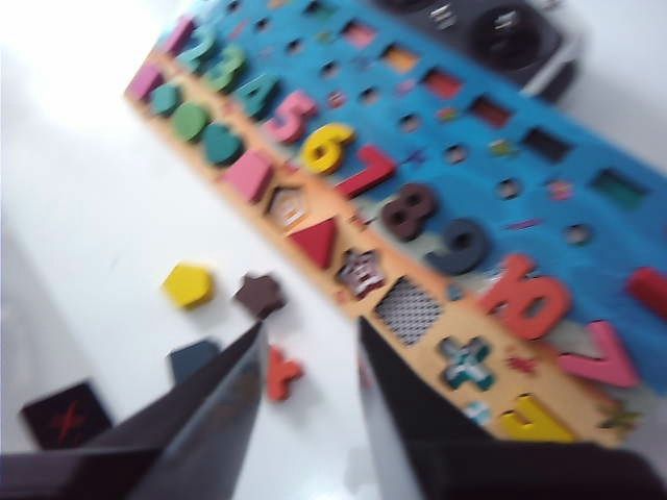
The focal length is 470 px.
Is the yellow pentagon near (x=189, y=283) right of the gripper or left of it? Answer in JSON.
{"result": "left"}

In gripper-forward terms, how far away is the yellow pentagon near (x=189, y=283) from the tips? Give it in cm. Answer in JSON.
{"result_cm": 18.0}

